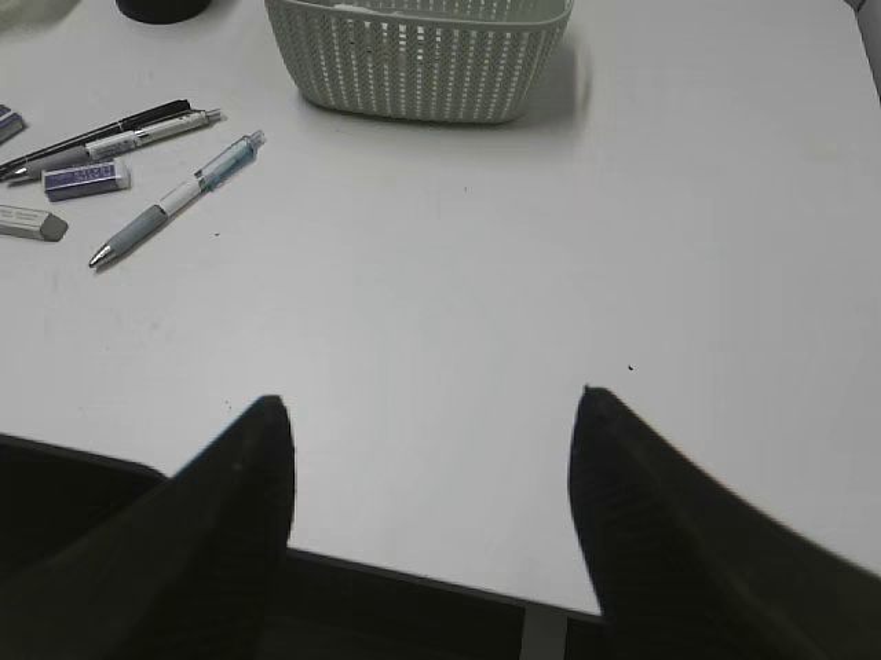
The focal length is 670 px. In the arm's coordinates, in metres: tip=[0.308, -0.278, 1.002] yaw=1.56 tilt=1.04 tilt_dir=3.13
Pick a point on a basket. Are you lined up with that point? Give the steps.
Basket: at (430, 61)
Going straight down, the gripper lands at: (426, 651)
Error right in the image ≈ 0.003 m
Error up in the image ≈ 0.333 m
Image right, in the arm's axes = (cos(yaw), sin(yaw)) = (cos(1.56), sin(1.56)) = (0.011, 1.000)
Image up, in the arm's axes = (-sin(yaw), cos(yaw)) = (-1.000, 0.011)
Move = error right × image right + error up × image up = 0.003 × (0.011, 1.000) + 0.333 × (-1.000, 0.011) = (-0.333, 0.007) m
Goal = tip + move = (0.308, -0.278) + (-0.333, 0.007) = (-0.025, -0.271) m
Length of the move = √((-0.333)² + 0.007²) = 0.333 m
Lined up (within 0.02 m)? 0.333 ≥ 0.02, so no
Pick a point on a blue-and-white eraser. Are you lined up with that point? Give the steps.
Blue-and-white eraser: at (97, 178)
Going straight down, the gripper lands at: (426, 651)
Error right in the image ≈ -0.209 m
Error up in the image ≈ 0.272 m
Image right, in the arm's axes = (cos(yaw), sin(yaw)) = (cos(1.56), sin(1.56)) = (0.011, 1.000)
Image up, in the arm's axes = (-sin(yaw), cos(yaw)) = (-1.000, 0.011)
Move = error right × image right + error up × image up = -0.209 × (0.011, 1.000) + 0.272 × (-1.000, 0.011) = (-0.274, -0.206) m
Goal = tip + move = (0.308, -0.278) + (-0.274, -0.206) = (0.034, -0.484) m
Length of the move = √((-0.274)² + (-0.206)²) = 0.343 m
Lined up (within 0.02 m)? 0.343 ≥ 0.02, so no
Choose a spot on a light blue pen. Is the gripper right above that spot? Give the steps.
Light blue pen: at (240, 154)
Going straight down, the gripper lands at: (426, 651)
Error right in the image ≈ -0.125 m
Error up in the image ≈ 0.303 m
Image right, in the arm's axes = (cos(yaw), sin(yaw)) = (cos(1.56), sin(1.56)) = (0.011, 1.000)
Image up, in the arm's axes = (-sin(yaw), cos(yaw)) = (-1.000, 0.011)
Move = error right × image right + error up × image up = -0.125 × (0.011, 1.000) + 0.303 × (-1.000, 0.011) = (-0.304, -0.122) m
Goal = tip + move = (0.308, -0.278) + (-0.304, -0.122) = (0.004, -0.400) m
Length of the move = √((-0.304)² + (-0.122)²) = 0.328 m
Lined up (within 0.02 m)? 0.328 ≥ 0.02, so no
